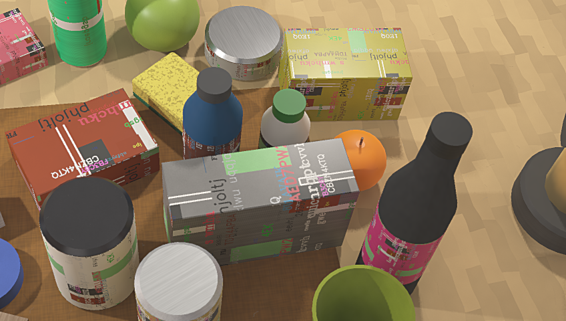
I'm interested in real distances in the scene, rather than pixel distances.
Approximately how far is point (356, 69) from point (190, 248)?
28.3 centimetres

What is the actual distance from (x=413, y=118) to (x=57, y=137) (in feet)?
1.21

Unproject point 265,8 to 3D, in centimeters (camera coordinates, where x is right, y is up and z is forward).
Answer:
(-2.0, 17.7, 94.2)

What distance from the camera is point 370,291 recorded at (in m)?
0.68

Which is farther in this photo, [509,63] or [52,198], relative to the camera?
[509,63]

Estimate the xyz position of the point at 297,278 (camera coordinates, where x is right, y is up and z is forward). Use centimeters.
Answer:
(1.3, -10.9, 75.0)

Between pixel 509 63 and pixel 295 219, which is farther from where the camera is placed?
pixel 509 63

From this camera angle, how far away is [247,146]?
828 mm

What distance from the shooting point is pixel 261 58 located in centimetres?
85.4

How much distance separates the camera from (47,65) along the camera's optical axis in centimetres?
86.1

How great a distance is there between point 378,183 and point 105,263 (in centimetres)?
30.2

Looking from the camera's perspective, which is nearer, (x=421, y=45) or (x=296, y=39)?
(x=296, y=39)

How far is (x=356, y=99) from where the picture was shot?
2.721 feet

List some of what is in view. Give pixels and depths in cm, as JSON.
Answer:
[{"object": "bottle", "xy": [211, 116], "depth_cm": 69.8}, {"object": "box", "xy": [346, 71], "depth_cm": 80.4}]

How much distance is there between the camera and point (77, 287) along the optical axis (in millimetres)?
673

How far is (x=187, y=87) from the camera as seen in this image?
83.1 cm

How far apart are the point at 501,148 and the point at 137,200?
0.38m

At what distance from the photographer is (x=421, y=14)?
3.155 feet
